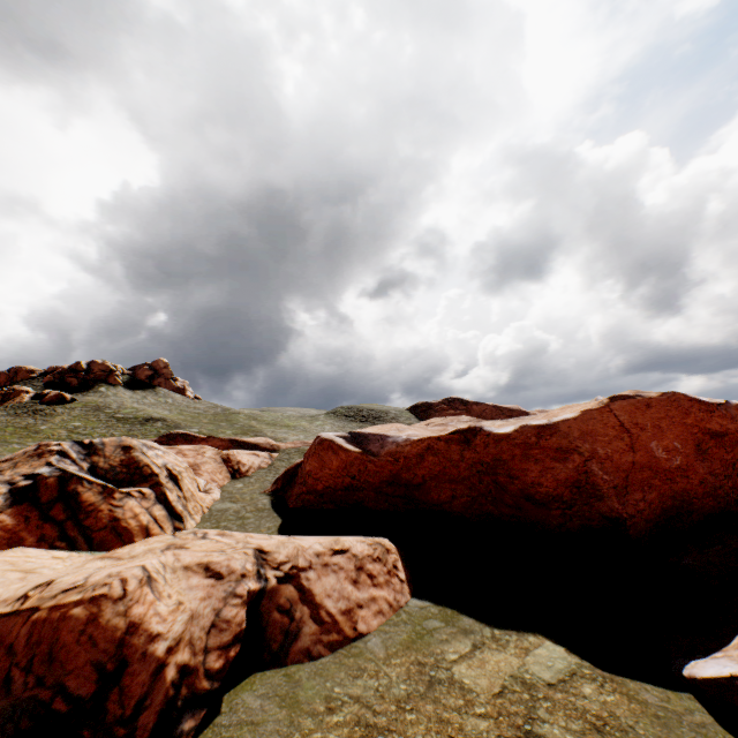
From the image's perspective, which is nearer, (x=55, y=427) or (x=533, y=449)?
(x=533, y=449)

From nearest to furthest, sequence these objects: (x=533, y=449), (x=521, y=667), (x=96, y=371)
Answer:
(x=521, y=667)
(x=533, y=449)
(x=96, y=371)

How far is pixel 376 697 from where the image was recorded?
38.0 feet

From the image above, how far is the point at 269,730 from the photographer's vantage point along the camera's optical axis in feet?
33.2

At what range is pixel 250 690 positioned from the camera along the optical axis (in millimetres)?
11383

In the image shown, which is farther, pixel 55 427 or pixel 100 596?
pixel 55 427

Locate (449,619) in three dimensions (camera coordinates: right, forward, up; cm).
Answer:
(333, 1534, -1042)

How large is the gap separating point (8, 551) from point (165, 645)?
1018cm

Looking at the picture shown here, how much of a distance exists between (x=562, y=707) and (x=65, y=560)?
1894 centimetres

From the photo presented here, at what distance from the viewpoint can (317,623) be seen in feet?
45.8

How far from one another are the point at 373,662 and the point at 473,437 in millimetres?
13985

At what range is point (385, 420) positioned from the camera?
218ft

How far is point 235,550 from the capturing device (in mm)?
14570

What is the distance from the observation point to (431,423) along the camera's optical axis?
35031 millimetres

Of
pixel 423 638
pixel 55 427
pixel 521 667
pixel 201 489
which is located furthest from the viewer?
pixel 55 427

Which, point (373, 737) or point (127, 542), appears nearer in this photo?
point (373, 737)

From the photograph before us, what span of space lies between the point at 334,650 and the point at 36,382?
74.9 metres

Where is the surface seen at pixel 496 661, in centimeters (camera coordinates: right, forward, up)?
(453, 1312, -1040)

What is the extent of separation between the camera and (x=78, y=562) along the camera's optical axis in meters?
15.3

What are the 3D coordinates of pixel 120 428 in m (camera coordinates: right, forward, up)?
(-32.94, 48.91, -7.87)

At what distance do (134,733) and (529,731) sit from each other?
10.6 meters

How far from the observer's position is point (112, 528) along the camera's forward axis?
19.0 meters

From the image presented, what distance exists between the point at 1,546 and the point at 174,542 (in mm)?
7923
